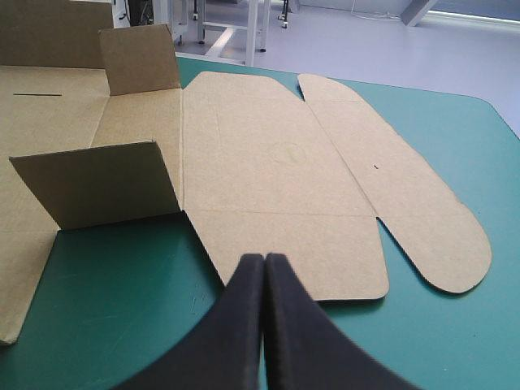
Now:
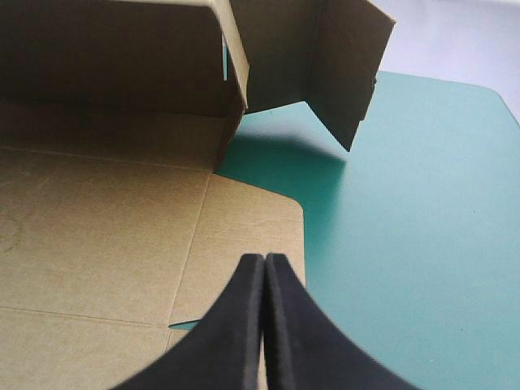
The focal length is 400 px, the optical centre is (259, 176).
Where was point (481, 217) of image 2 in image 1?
[482, 218]
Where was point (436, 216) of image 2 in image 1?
[436, 218]
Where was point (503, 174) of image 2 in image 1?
[501, 177]
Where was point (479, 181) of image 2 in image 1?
[478, 184]
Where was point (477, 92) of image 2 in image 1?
[468, 101]
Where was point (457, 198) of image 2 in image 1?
[457, 201]
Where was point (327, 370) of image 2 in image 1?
on the gripper
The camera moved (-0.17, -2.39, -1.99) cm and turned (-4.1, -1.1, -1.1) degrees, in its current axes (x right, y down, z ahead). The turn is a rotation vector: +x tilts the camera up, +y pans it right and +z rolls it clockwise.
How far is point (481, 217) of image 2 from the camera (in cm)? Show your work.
In image 1: (482, 218)
Lens distortion: small
Corrected for the turn = (482, 218) rotated by (4.1, 1.1, 1.1) degrees = (490, 194)
Shift in y = 194 - 217 = -23 px
Pixels from centre = 194 - 176 = 18 px
Depth = (focal length × move down - pixels from centre × move ahead) / shift = (400 × (-2.39) - 18 × (-1.99)) / (-23) = (-956 - (-35.82)) / (-23) = -920.18 / (-23) = 40.0 cm
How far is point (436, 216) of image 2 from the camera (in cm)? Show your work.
In image 1: (436, 218)
Lens distortion: small
Corrected for the turn = (436, 218) rotated by (4.1, 1.1, 1.1) degrees = (444, 193)
Shift in y = 193 - 216 = -23 px
Pixels from centre = 193 - 176 = 17 px
Depth = (focal length × move down - pixels from centre × move ahead) / shift = (400 × (-2.39) - 17 × (-1.99)) / (-23) = (-956 - (-33.83)) / (-23) = -922.17 / (-23) = 40.1 cm
